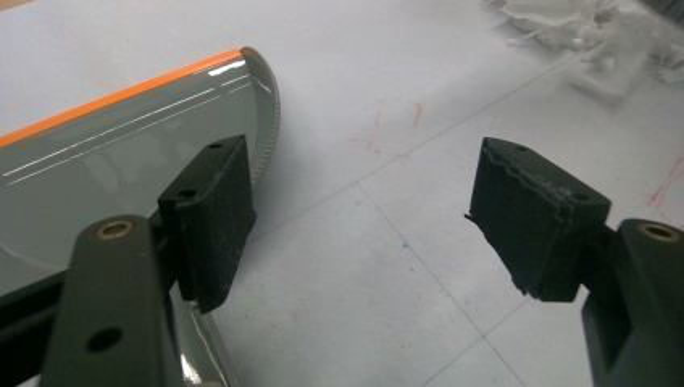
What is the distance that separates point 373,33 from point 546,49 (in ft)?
0.383

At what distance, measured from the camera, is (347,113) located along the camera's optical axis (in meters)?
0.210

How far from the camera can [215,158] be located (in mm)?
93

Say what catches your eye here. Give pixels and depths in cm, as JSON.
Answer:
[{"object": "scraps", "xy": [599, 39], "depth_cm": 23.3}, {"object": "dustpan", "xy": [104, 170], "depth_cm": 19.0}]

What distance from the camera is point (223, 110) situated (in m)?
0.213

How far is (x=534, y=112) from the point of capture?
205 mm

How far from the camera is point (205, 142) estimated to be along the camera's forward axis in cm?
19.9

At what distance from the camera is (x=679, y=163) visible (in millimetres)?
182

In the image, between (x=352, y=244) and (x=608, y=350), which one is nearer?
(x=608, y=350)

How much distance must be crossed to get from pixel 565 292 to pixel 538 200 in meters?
0.024

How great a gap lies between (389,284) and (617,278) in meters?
0.097

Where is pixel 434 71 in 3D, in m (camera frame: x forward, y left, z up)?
(0.226, -0.061, 0.079)

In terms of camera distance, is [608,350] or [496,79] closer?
[608,350]

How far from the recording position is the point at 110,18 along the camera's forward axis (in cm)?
26.7

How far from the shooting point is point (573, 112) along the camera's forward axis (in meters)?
0.204

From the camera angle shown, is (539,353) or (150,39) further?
(150,39)

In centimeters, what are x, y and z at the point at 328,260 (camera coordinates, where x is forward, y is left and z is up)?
(16.2, 0.6, -3.1)

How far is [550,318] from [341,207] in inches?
4.10
